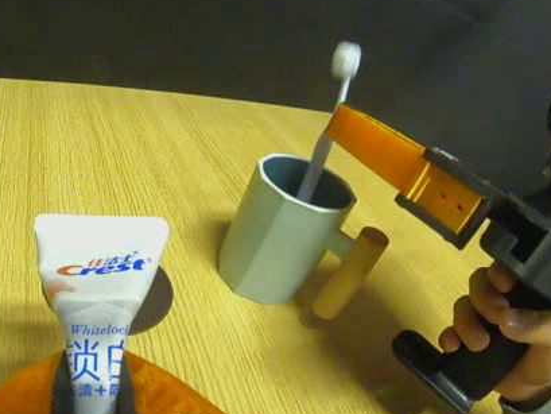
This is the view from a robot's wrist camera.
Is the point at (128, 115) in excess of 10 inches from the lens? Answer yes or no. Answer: yes
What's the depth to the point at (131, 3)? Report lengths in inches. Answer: 23.1 inches
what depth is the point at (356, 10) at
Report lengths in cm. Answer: 75.3 centimetres
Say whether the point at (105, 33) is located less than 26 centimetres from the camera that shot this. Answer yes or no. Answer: no
